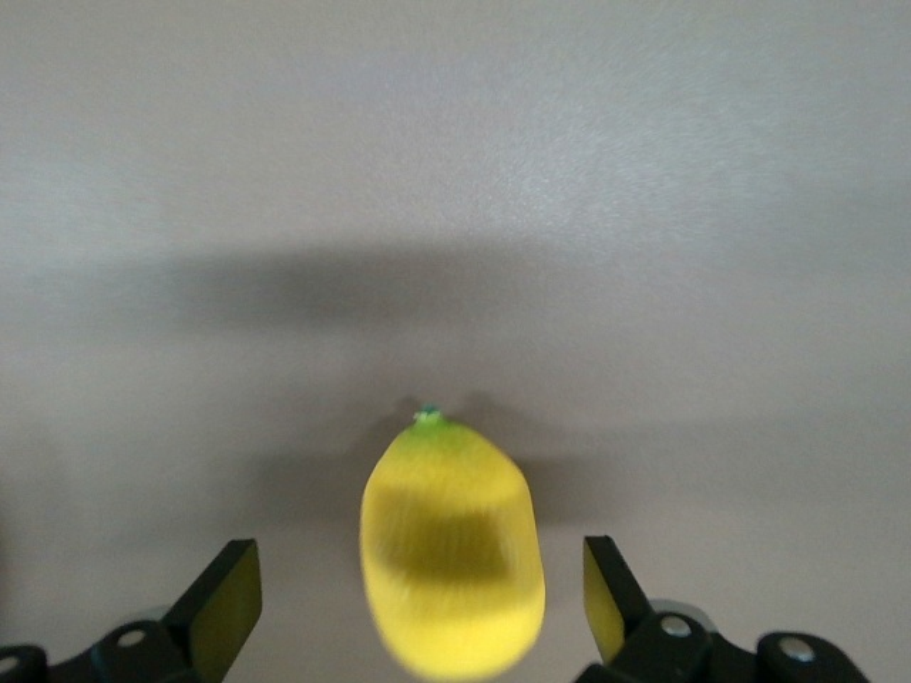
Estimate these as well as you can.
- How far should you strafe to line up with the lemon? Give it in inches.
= 0.3 to the right
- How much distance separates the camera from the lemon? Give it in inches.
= 6.5
